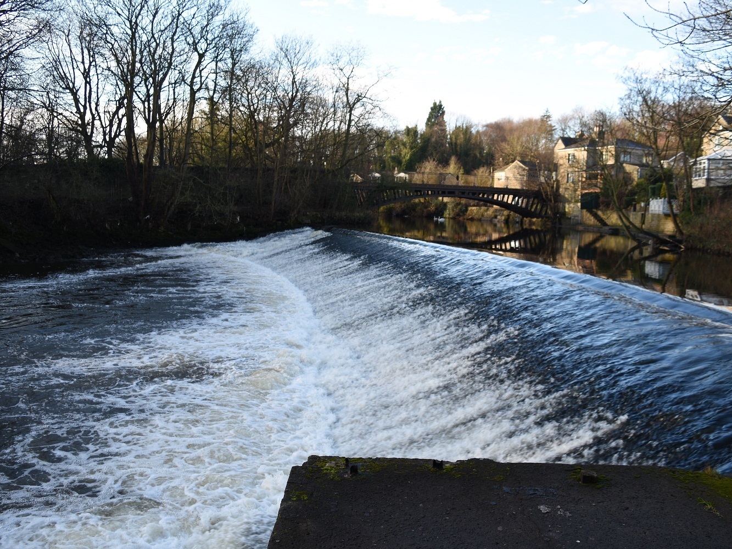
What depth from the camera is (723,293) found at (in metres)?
15.0

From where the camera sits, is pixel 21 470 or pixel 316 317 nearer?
pixel 21 470

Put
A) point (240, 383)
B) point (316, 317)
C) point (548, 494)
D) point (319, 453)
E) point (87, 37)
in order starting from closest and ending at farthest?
point (548, 494), point (319, 453), point (240, 383), point (316, 317), point (87, 37)

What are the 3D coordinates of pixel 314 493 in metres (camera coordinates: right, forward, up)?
(-0.29, 3.18, -1.24)

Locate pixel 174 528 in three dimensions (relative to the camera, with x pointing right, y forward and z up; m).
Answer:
(-1.44, 4.22, -1.91)

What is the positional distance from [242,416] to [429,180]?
58.3 meters

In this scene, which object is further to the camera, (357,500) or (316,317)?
(316,317)

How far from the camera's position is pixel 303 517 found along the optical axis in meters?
2.96

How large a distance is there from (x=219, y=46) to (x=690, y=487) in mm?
31082

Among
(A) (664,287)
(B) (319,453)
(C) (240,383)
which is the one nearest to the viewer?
(B) (319,453)

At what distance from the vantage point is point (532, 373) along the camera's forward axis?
6.26 meters

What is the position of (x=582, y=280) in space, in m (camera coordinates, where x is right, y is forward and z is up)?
(3.78, 9.73, -0.10)

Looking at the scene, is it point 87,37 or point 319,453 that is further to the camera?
point 87,37

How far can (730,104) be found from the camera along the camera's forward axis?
6.28 metres

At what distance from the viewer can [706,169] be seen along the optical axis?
112 feet

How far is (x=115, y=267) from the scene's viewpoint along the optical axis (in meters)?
19.6

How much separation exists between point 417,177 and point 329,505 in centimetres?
6336

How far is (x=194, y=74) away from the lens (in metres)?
29.6

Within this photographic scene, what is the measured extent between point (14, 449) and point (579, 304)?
284 inches

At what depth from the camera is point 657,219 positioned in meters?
33.1

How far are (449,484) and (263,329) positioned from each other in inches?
306

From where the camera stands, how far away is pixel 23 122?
74.5ft

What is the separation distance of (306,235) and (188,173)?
8166 millimetres
